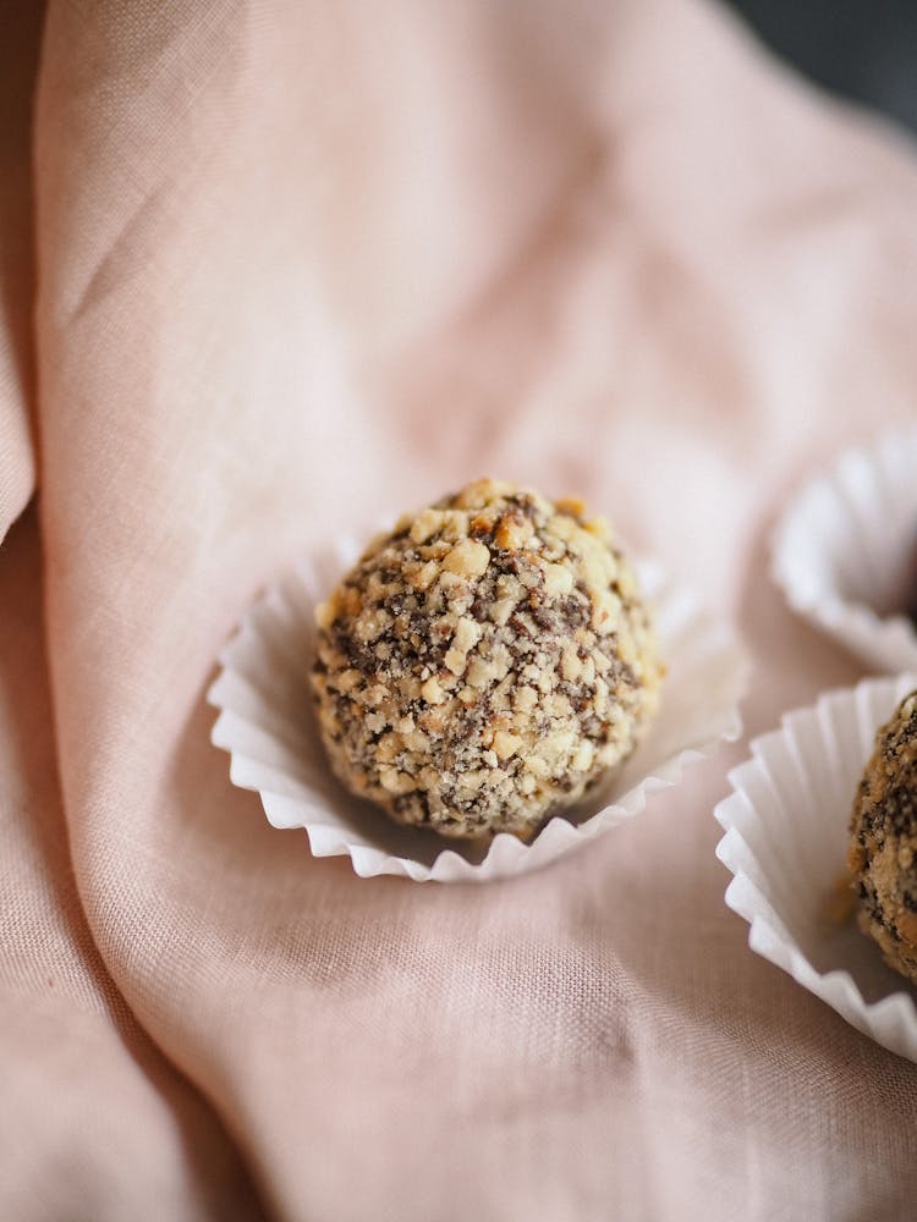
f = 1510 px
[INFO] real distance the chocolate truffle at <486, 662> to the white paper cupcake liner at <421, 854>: 2 cm
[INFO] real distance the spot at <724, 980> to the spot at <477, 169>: 10 cm
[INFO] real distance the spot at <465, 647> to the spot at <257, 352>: 4 cm
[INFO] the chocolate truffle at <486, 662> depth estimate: 12 cm
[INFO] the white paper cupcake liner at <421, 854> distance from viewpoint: 14 cm
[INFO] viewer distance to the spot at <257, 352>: 15 cm
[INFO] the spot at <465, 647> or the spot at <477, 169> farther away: the spot at <477, 169>
